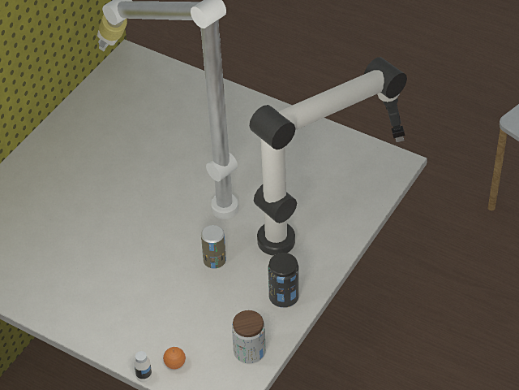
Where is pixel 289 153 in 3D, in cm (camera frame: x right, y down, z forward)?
(9.4, -12.9, 399.4)

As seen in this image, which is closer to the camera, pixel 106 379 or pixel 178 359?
pixel 178 359

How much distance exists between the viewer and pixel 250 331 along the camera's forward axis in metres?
3.375

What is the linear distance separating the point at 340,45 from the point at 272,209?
217.9 centimetres

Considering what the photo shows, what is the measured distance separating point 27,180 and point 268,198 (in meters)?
0.826

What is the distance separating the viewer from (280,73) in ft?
18.068

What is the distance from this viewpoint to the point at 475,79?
5452 millimetres

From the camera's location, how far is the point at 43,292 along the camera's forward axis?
364.9cm

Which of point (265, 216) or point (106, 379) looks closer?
point (265, 216)

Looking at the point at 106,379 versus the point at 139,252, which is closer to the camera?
the point at 139,252

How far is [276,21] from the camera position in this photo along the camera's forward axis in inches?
225.91

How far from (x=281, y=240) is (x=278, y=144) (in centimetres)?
41.6

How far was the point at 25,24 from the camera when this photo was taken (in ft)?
12.591

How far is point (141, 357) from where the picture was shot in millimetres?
3381

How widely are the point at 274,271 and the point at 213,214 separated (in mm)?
407

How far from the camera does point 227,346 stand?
350.7cm

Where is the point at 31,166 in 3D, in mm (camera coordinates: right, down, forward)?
(-705, -89, 3986)
